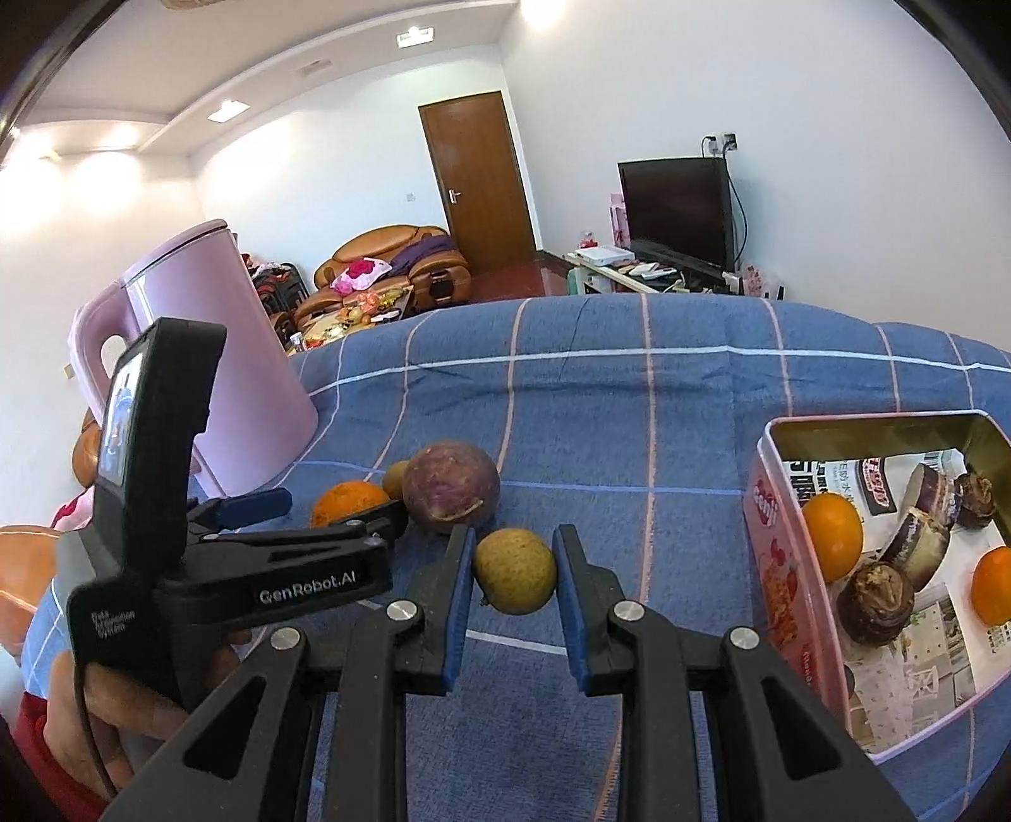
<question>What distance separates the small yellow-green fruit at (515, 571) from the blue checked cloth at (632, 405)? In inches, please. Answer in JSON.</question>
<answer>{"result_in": 6.1}</answer>
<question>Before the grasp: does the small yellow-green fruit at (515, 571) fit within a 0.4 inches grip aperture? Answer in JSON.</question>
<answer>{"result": false}</answer>
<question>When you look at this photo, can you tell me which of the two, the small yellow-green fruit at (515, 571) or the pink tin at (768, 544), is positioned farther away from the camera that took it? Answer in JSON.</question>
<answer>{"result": "pink tin"}</answer>
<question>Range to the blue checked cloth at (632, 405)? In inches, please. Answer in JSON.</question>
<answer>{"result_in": 8.9}</answer>
